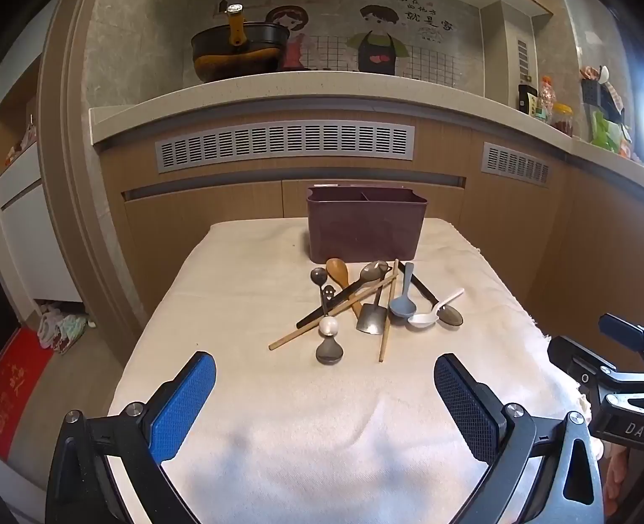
<question>Give me the range from the camera to the divided maroon holder located at <365, 229>.</question>
<answer>Around 38.6 cm</answer>
<question>How far away does the surface at <226, 271> sit from the point where this was shot?</question>
<answer>Around 39.6 cm</answer>
<question>distance from camera to the pearl-headed spoon located at <329, 329>?</question>
<answer>Around 27.7 cm</answer>
<question>How far from the camera would you say the surface at <344, 322> is?</question>
<answer>Around 30.1 cm</answer>
<question>For the log: distance between the blue-grey spoon located at <403, 305> and the cloth-covered tabletop located at <247, 413>?</question>
<answer>Around 21.8 cm</answer>
<question>In this picture, how far from the camera is the white plastic spoon located at <435, 314>?</question>
<answer>Around 29.6 cm</answer>
<question>What's the distance to the wooden spoon located at <339, 271> from the camera position?</question>
<answer>Around 38.0 cm</answer>
<question>Compute the norm of the vector from the divided maroon holder located at <365, 229> to the small metal scoop located at <371, 318>.</question>
<answer>Around 14.5 cm</answer>
